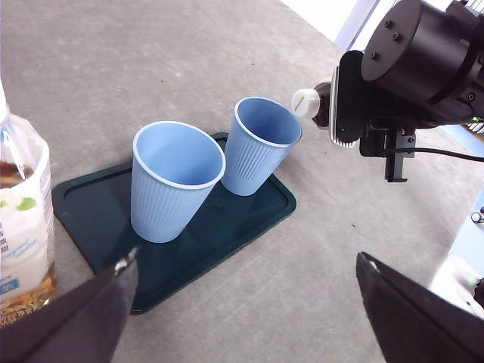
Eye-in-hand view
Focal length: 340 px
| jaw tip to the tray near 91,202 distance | 29.7 cm |
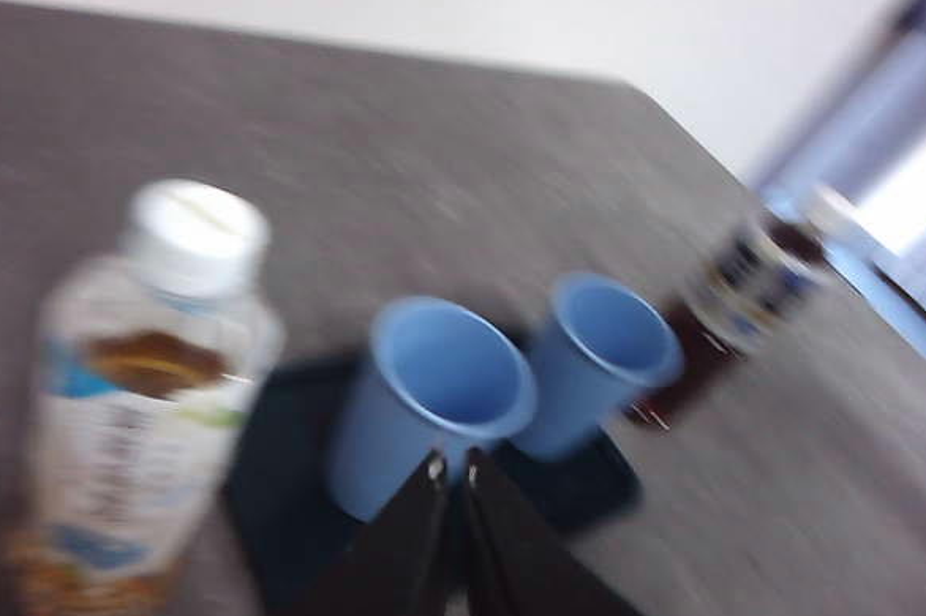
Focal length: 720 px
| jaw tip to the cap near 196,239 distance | 10.7 cm |
